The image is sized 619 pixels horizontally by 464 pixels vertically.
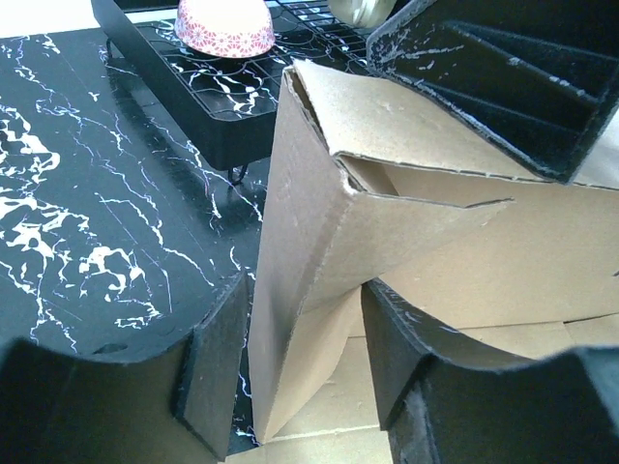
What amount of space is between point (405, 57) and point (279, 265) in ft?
0.276

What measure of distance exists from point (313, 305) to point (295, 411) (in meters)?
0.115

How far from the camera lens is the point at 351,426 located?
0.746 feet

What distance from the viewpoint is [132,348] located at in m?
0.074

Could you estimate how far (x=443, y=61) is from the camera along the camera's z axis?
11.3 centimetres

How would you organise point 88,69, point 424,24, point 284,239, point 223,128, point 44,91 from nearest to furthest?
point 424,24, point 284,239, point 223,128, point 44,91, point 88,69

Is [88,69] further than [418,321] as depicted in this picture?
Yes

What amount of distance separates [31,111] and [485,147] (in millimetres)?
392

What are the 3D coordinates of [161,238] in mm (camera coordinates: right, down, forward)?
(-113, 2, 285)

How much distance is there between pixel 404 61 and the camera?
0.123m

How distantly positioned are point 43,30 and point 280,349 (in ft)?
1.581

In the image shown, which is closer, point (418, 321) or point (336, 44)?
point (418, 321)

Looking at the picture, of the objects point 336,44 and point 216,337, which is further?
point 336,44

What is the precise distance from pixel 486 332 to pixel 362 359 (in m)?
0.094

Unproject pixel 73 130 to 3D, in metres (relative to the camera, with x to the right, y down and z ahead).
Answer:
(-0.214, -0.095, 0.336)

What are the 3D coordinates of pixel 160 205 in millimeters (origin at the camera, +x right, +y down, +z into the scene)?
(-122, -24, 303)

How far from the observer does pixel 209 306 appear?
0.351 feet

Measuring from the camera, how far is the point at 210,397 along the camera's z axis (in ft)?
0.315

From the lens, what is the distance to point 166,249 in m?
0.280

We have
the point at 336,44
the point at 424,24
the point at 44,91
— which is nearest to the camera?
the point at 424,24

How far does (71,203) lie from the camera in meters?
0.287

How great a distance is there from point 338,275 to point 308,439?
0.147 metres

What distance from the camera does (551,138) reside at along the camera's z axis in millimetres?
99
